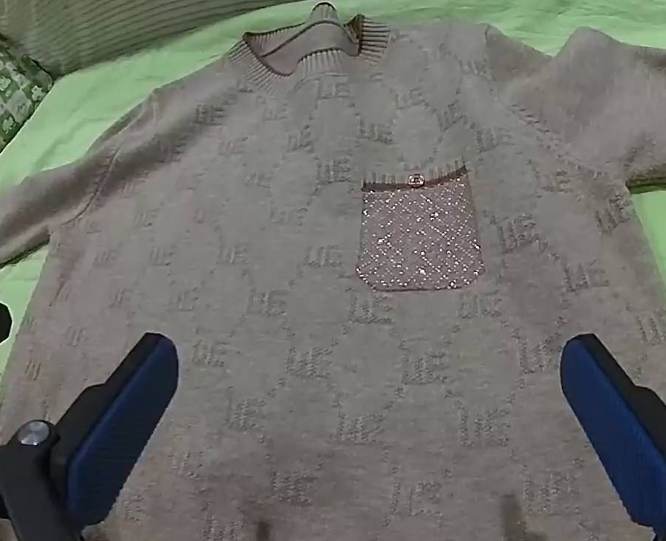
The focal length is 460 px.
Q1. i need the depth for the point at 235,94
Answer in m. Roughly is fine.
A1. About 0.36 m.

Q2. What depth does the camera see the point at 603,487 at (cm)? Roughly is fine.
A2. About 15 cm.

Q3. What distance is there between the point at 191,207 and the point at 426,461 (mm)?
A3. About 216 mm.

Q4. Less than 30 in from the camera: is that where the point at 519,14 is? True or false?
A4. True.

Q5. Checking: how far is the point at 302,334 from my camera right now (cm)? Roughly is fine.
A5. About 23 cm.

